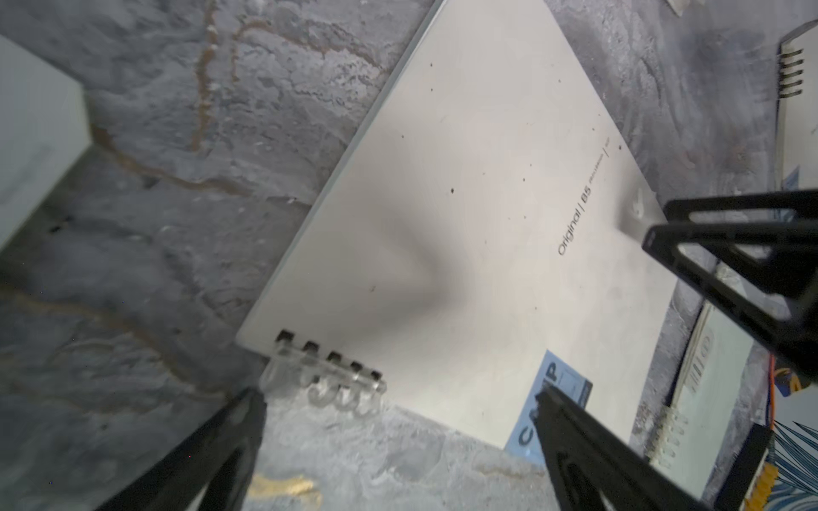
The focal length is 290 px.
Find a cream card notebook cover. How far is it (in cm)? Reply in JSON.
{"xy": [461, 261], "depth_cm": 13.5}
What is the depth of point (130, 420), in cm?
8.5
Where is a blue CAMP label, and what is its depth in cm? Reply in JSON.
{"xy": [555, 373], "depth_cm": 17.5}
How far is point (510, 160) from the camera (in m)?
0.143
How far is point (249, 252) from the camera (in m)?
0.095
